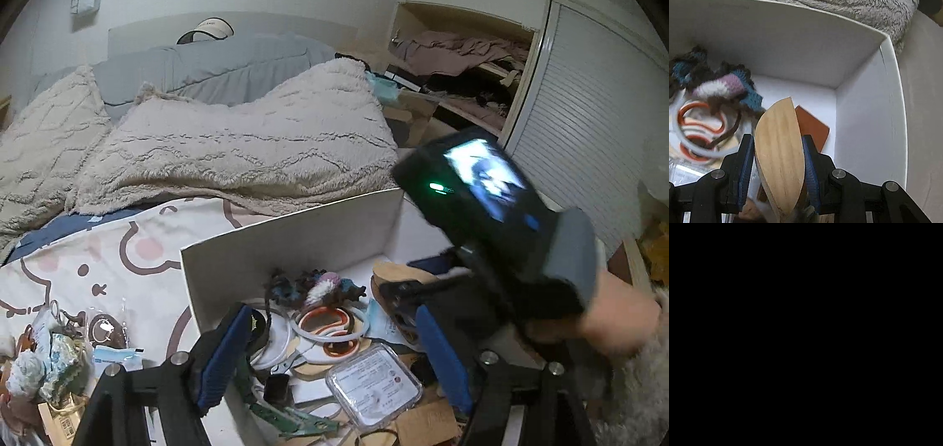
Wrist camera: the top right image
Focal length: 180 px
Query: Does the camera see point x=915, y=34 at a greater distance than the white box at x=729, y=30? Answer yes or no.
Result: yes
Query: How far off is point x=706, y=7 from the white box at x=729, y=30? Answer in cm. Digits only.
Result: 3.0
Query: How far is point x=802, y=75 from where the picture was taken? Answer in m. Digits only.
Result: 0.205
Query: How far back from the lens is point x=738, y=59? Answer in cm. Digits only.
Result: 17.6
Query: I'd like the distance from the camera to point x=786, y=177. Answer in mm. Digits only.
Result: 93
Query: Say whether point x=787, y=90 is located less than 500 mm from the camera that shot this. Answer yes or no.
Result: yes
